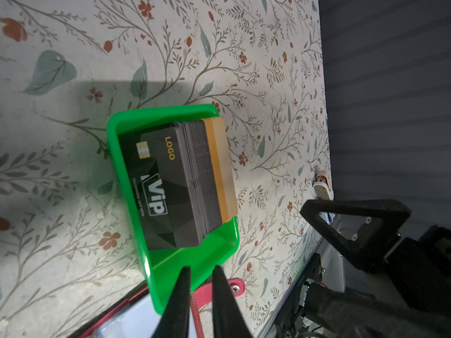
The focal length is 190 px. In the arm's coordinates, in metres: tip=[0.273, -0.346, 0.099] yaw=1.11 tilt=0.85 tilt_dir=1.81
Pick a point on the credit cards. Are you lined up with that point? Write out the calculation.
Credit cards: pixel (164, 187)
Spot straight below the gripper: (132, 238)
Error right in the image ≈ 0.010 m
Error up in the image ≈ 0.041 m
Image right, in the arm's axes = (cos(yaw), sin(yaw)) = (cos(1.11), sin(1.11)) = (0.445, 0.896)
Image up, in the arm's axes = (-sin(yaw), cos(yaw)) = (-0.896, 0.445)
Move = error right × image right + error up × image up = 0.010 × (0.445, 0.896) + 0.041 × (-0.896, 0.445) = (-0.032, 0.027) m
Target = tip + move = (0.273, -0.346) + (-0.032, 0.027) = (0.241, -0.319) m
Distance to move = √((-0.032)² + 0.027²) = 0.042 m
Lined up (within 0.02 m)? 0.042 ≥ 0.02, so no
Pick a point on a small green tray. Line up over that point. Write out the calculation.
Small green tray: pixel (187, 260)
Spot straight below the gripper: (132, 238)
Error right in the image ≈ 0.044 m
Error up in the image ≈ -0.023 m
Image right, in the arm's axes = (cos(yaw), sin(yaw)) = (cos(1.11), sin(1.11)) = (0.445, 0.896)
Image up, in the arm's axes = (-sin(yaw), cos(yaw)) = (-0.896, 0.445)
Move = error right × image right + error up × image up = 0.044 × (0.445, 0.896) + (-0.023) × (-0.896, 0.445) = (0.040, 0.029) m
Target = tip + move = (0.273, -0.346) + (0.040, 0.029) = (0.313, -0.317) m
Distance to move = √(0.040² + 0.029²) = 0.049 m
Lined up to begin with (within 0.02 m)? 0.049 ≥ 0.02, so no
